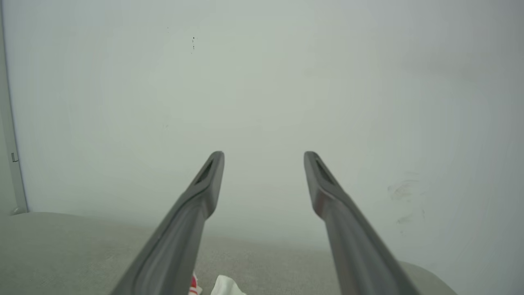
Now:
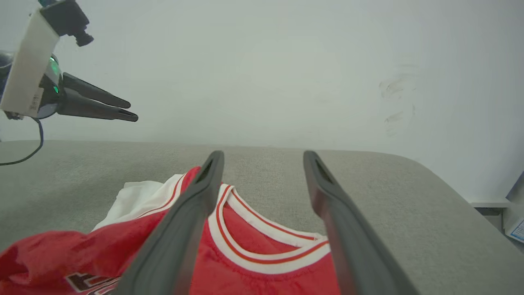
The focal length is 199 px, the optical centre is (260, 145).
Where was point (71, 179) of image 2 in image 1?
[102, 273]
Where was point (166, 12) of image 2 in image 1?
[206, 119]
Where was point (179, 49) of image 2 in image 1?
[212, 147]
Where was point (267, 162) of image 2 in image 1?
[286, 269]
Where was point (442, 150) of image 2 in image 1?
[458, 253]
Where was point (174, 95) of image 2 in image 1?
hidden
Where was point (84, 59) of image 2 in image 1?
[129, 146]
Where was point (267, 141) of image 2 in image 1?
[281, 233]
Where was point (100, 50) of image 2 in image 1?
[145, 141]
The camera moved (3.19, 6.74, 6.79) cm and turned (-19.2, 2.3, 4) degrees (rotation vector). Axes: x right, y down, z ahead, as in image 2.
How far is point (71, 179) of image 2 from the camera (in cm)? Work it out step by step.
Same point in image 1: (102, 273)
Lens distortion: too large to triangulate
Depth by eye ~ 31.6 cm
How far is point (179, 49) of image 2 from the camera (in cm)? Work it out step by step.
Same point in image 1: (212, 147)
Lens distortion: small
Corrected for the turn = (212, 147) rotated by (19.2, -2.3, -4) degrees = (198, 82)
Parallax in y = 82 - 49 = 33 px
Pixels from centre = 82 - 145 = -63 px
Depth = (focal length * move down - pixels from centre * move ahead) / parallax = (199 * 6.74 - (-63) * 6.79) / 33 = (1341.26 - (-427.77)) / 33 = 1769.03 / 33 = 53.6 cm
